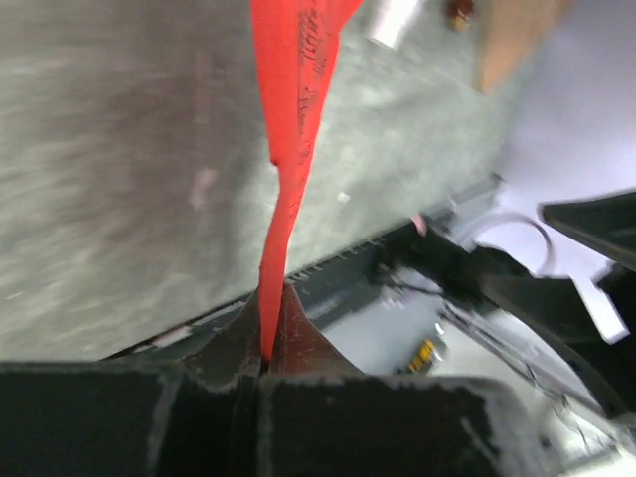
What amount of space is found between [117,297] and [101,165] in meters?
0.099

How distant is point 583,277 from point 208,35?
766 millimetres

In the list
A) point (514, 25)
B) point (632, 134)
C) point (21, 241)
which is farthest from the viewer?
point (632, 134)

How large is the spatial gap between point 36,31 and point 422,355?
3.001 feet

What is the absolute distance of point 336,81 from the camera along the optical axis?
350mm

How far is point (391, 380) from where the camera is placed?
0.034 m

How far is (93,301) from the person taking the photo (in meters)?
0.278

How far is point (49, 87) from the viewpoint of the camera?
0.659 feet

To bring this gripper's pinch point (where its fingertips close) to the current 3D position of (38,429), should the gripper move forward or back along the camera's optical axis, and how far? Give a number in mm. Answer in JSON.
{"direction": "back", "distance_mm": 119}

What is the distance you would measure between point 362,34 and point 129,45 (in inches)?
7.70

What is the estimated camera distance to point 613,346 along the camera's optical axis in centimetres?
30.0

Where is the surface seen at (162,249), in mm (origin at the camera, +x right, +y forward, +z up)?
(-111, 301, -8)

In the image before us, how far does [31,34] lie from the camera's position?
186mm

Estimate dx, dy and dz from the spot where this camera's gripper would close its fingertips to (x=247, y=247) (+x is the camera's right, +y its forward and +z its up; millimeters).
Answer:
(-47, 221, 10)

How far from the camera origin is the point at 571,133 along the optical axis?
2.360ft

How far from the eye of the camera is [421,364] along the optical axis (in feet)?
3.115

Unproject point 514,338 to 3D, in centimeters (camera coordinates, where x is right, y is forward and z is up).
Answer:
(39.1, 87.3, -20.0)

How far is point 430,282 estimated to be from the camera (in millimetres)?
665

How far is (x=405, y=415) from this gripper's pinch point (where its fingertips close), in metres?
0.119

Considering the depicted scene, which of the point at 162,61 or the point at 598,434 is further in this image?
the point at 598,434

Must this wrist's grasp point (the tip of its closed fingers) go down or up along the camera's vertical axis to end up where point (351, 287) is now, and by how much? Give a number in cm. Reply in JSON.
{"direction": "down", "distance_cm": 4.5}

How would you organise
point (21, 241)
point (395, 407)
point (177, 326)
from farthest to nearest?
point (177, 326), point (21, 241), point (395, 407)

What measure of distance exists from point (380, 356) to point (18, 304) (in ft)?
2.128

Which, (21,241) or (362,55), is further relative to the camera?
(362,55)

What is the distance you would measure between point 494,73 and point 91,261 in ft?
1.659

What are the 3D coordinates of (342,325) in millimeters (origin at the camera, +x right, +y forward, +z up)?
(33, 596, -120)

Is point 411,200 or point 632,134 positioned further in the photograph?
point 632,134
